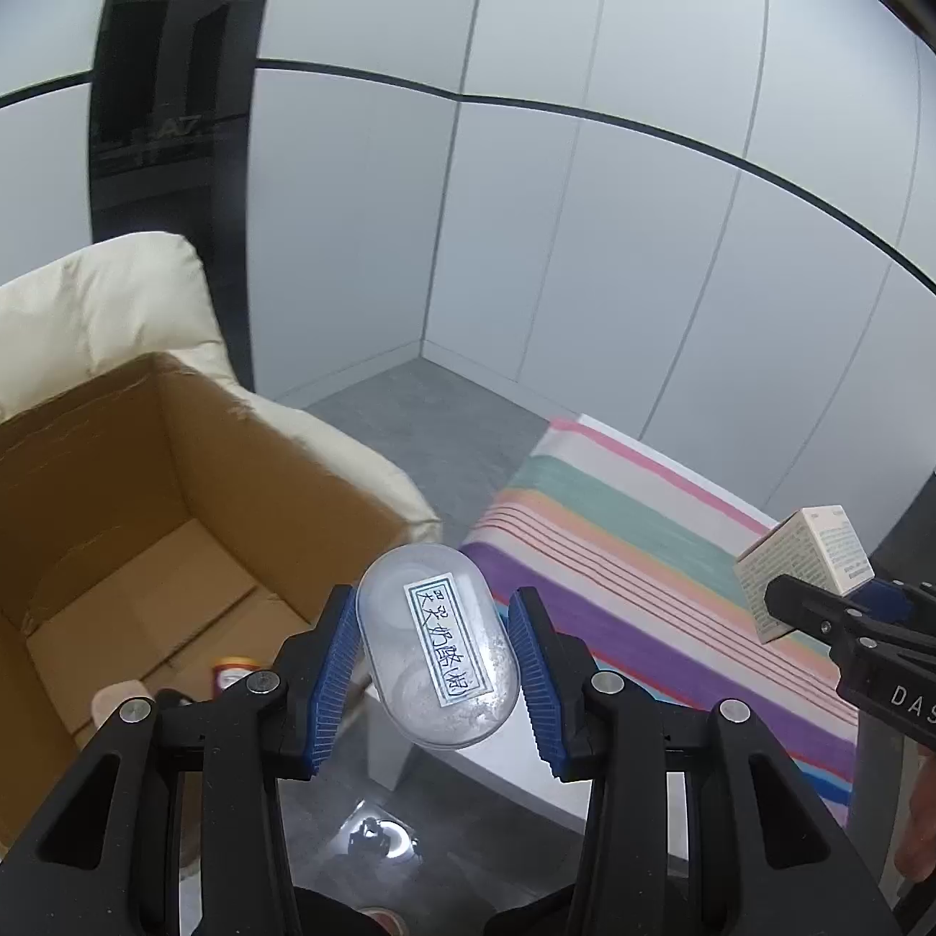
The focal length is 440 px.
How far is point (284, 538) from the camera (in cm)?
33.5
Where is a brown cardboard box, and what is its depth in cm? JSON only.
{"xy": [136, 528], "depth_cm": 40.5}
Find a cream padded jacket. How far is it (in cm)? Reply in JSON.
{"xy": [128, 297], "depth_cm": 41.4}
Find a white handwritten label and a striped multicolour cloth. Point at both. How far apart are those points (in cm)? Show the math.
White handwritten label: pixel (456, 667), depth ~ 10.3 cm
Striped multicolour cloth: pixel (628, 544), depth ~ 48.5 cm
Gap in the image plane ~ 22.8 cm
Depth gap = 48.5 - 10.3 = 38.2 cm
Total distance = sqrt(gap in the image plane**2 + depth gap**2) = sqrt(22.8**2 + 38.2**2) = 44.5 cm
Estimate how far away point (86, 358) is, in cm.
41.1
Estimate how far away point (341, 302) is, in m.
1.252
